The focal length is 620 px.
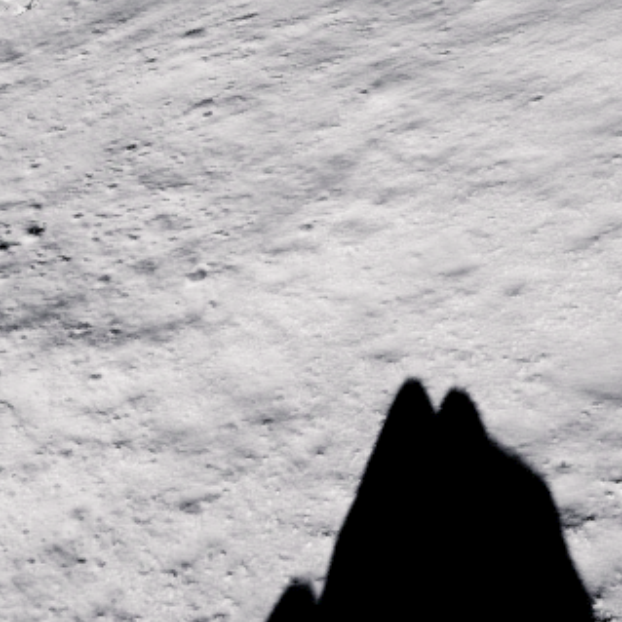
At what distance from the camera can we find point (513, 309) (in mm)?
10156

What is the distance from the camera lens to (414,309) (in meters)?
11.2

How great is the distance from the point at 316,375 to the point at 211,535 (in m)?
3.27

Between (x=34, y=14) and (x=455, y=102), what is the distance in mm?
26538

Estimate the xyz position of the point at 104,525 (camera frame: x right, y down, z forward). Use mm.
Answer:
(-3524, 3726, 10496)

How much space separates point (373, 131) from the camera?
15205mm

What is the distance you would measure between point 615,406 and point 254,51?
16.5 m

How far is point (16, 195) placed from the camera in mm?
19956

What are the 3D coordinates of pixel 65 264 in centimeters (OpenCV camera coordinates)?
(-621, -106, 1653)

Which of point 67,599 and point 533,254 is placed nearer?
point 67,599

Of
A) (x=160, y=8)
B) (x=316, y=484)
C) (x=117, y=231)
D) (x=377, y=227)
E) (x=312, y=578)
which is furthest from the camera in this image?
(x=160, y=8)

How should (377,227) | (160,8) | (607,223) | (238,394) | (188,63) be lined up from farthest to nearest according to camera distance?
(160,8) > (188,63) > (377,227) > (238,394) > (607,223)

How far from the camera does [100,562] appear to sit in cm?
996

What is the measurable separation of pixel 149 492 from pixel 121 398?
2505 mm

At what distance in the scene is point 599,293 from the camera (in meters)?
9.58

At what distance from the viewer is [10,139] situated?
911 inches

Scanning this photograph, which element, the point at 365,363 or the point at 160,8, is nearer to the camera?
the point at 365,363

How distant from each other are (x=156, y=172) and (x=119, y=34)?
1240 centimetres

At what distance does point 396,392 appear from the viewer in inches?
395

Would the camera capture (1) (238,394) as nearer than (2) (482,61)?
Yes

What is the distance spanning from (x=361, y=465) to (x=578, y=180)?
653 cm

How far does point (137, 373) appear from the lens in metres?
12.9

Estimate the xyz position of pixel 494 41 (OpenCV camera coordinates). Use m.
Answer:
(4.42, -6.28, 15.63)
